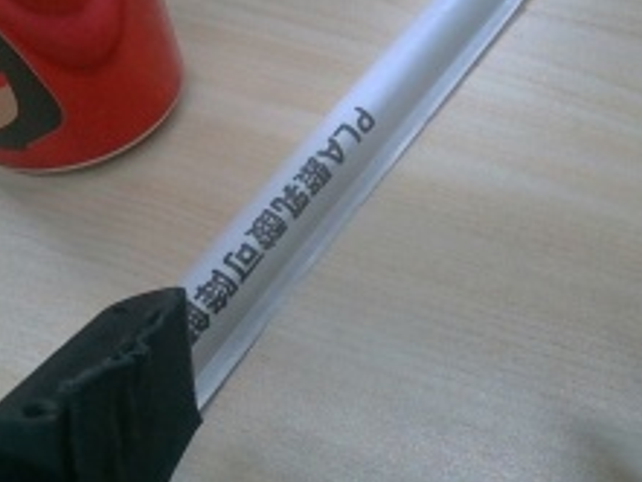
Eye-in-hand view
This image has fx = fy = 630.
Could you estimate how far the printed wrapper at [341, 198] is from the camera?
5.6 in
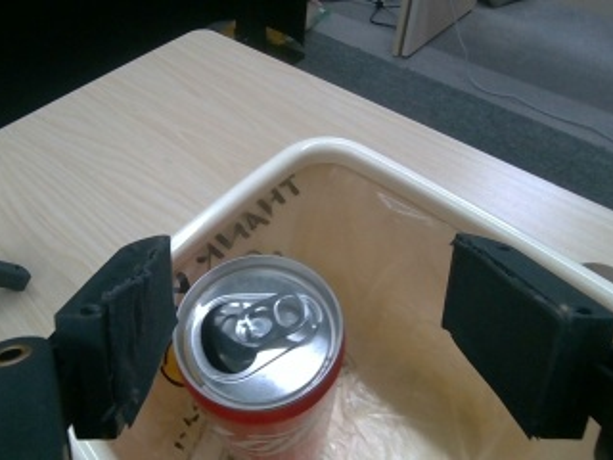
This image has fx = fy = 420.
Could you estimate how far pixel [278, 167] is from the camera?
7.3 in
